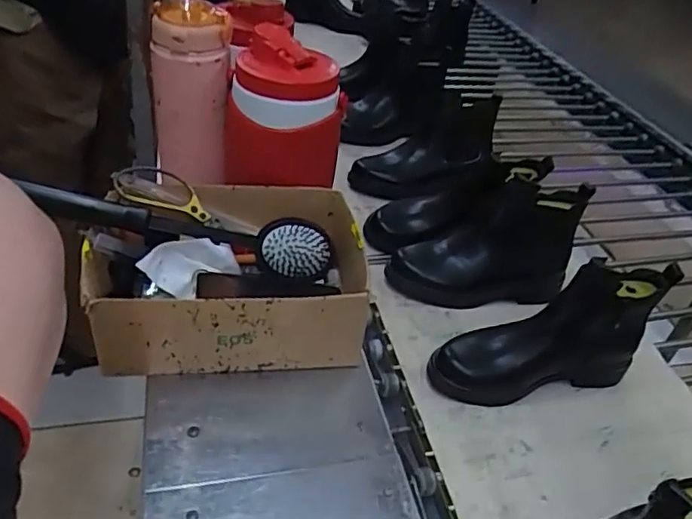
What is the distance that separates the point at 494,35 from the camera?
176.5cm

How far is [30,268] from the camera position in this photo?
0.299m

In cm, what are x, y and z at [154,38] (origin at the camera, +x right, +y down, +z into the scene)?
(-22.6, -26.1, 68.7)

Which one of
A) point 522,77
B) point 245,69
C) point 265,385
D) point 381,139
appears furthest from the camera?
point 522,77

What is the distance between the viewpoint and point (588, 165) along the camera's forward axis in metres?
1.145

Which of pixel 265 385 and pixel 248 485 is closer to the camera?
pixel 248 485

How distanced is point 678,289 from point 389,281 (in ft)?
1.380

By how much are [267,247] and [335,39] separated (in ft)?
3.894

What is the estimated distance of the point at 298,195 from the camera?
0.697m

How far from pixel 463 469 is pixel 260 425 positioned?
0.668ft

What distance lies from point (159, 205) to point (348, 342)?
10.33 inches

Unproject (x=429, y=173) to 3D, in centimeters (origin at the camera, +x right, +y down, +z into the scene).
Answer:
(13.8, -14.3, 96.4)

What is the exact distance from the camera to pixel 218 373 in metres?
0.602

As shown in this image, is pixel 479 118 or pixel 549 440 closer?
pixel 549 440

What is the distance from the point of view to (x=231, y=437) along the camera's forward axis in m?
0.549

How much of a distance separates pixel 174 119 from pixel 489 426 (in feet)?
1.722

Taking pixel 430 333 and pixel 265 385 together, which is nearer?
pixel 265 385

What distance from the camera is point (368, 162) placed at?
96.6 cm

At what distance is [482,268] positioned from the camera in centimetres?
76.2

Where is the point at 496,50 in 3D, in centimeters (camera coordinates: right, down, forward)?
(44.3, -61.6, 170.8)

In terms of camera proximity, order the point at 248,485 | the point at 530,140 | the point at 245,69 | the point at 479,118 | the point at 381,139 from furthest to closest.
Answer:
the point at 530,140 → the point at 381,139 → the point at 479,118 → the point at 245,69 → the point at 248,485

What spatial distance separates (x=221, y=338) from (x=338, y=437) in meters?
0.148

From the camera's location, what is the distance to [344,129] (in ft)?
3.473
